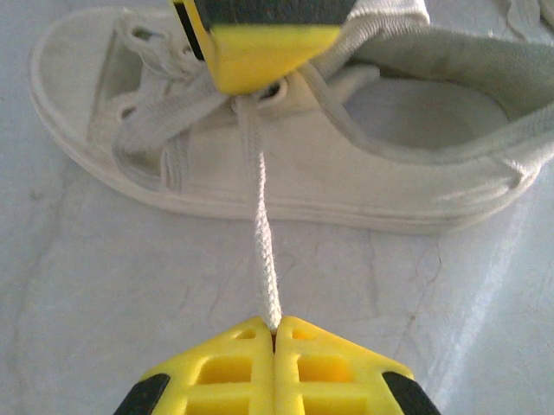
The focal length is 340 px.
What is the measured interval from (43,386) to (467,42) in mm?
259

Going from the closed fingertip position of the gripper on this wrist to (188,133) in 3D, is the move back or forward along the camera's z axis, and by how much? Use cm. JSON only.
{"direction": "forward", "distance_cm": 4.2}

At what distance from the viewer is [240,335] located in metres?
0.080

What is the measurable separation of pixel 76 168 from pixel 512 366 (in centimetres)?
26.3

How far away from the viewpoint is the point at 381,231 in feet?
0.603

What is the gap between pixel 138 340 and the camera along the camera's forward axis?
0.186 metres

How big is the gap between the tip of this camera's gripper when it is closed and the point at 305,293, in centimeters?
9.2

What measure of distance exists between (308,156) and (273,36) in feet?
0.178

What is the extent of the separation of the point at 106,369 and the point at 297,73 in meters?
0.181

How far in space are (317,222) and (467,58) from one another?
10.0cm

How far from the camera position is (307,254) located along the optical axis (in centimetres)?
18.6

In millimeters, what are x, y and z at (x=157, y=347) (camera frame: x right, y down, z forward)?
(-62, 76, 184)

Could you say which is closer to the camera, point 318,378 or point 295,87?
point 318,378

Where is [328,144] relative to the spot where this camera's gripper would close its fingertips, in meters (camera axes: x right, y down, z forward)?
(0.019, -0.057, 0.024)

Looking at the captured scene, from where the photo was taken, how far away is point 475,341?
0.172 m

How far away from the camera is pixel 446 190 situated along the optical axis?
12.8cm

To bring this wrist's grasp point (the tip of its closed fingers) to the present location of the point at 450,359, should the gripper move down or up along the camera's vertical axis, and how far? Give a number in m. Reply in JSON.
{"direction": "down", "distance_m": 0.042}

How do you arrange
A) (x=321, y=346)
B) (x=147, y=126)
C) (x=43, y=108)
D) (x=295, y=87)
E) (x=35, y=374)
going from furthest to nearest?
1. (x=35, y=374)
2. (x=43, y=108)
3. (x=147, y=126)
4. (x=295, y=87)
5. (x=321, y=346)

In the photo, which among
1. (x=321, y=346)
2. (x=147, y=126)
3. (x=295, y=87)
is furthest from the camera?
(x=147, y=126)

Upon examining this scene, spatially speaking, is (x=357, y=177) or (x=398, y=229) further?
(x=398, y=229)

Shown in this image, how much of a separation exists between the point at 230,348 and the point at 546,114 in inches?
4.45

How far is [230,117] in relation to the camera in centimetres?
12.9

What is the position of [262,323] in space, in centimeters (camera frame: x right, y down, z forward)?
(-0.2, 2.9, 8.5)

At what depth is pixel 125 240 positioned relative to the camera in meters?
0.195

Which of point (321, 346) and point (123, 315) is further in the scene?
point (123, 315)

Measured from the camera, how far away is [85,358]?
18.6 centimetres

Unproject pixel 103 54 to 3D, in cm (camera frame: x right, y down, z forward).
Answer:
(-7.9, -7.2, 15.8)
